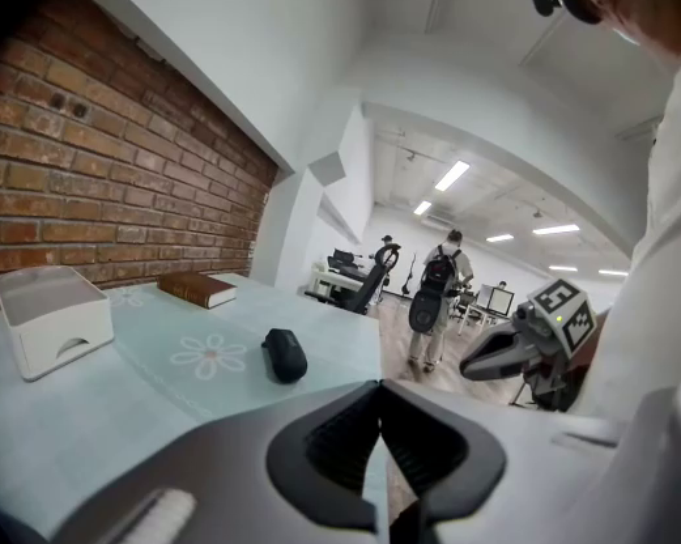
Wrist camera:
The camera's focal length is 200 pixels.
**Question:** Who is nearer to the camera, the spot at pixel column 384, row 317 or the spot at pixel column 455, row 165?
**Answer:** The spot at pixel column 455, row 165

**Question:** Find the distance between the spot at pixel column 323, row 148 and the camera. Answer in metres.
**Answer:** 1.17 m

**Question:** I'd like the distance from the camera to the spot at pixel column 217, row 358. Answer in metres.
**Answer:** 0.34 m

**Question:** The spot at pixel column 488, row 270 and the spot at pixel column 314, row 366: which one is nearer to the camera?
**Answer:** The spot at pixel column 314, row 366

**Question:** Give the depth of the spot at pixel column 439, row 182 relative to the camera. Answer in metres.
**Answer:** 3.34 m

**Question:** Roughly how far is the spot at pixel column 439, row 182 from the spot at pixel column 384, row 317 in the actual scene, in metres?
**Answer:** 2.92 m

